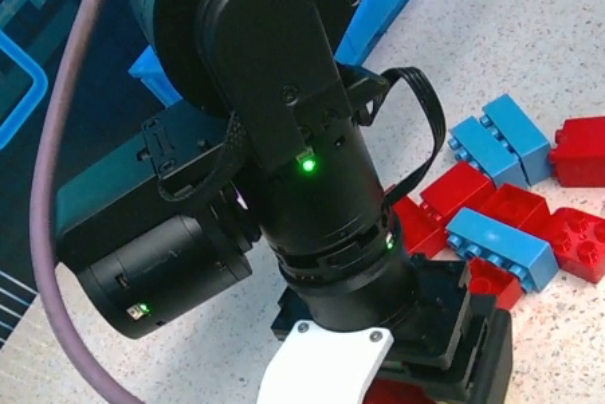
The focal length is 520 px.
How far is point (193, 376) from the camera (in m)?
0.45
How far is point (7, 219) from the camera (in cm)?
66.4
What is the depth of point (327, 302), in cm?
23.1
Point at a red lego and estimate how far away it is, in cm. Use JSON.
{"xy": [592, 150], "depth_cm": 31.3}
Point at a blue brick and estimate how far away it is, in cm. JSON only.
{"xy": [475, 235], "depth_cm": 32.8}
